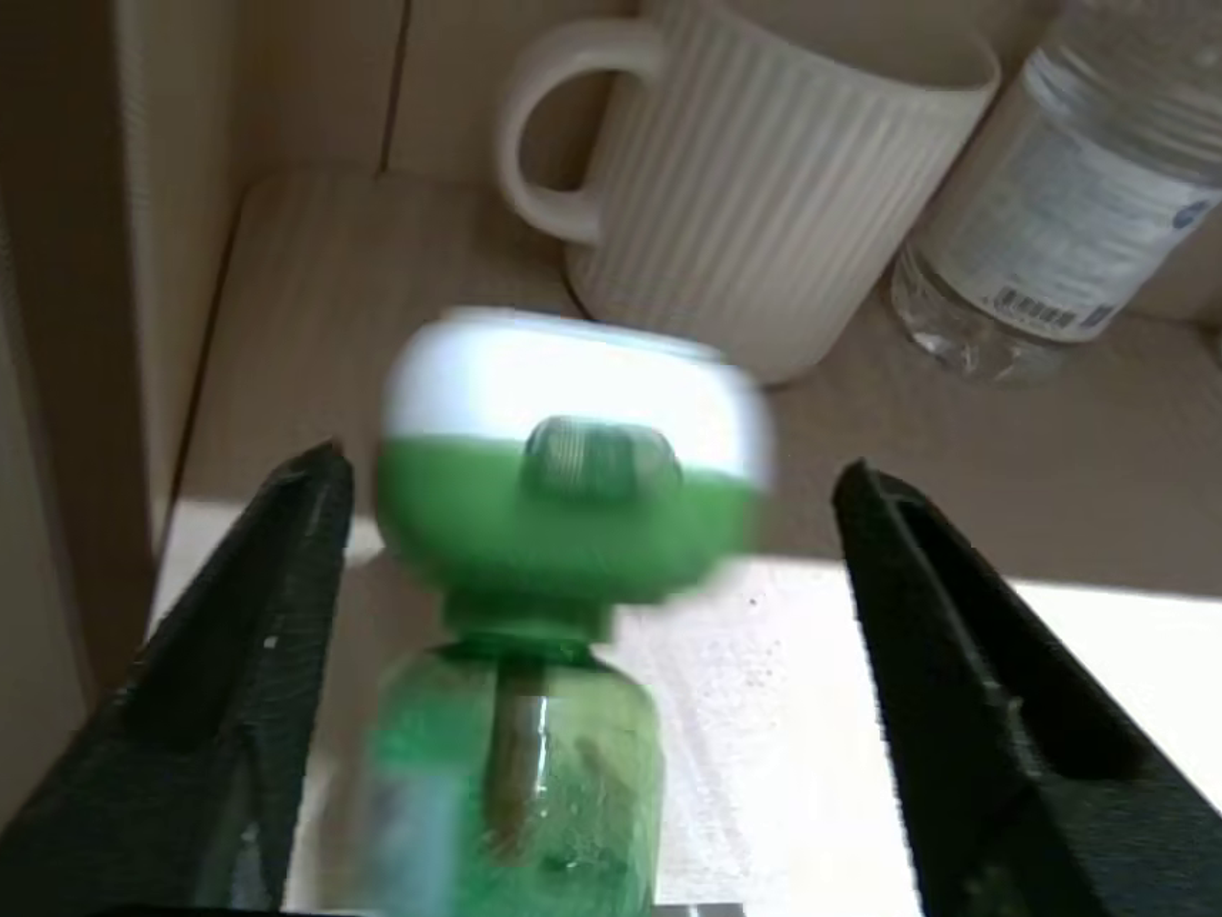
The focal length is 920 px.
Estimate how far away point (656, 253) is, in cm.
26.6
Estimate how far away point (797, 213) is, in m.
0.243
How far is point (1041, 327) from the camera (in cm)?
31.0
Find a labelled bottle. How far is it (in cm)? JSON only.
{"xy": [1164, 87], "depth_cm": 25.6}
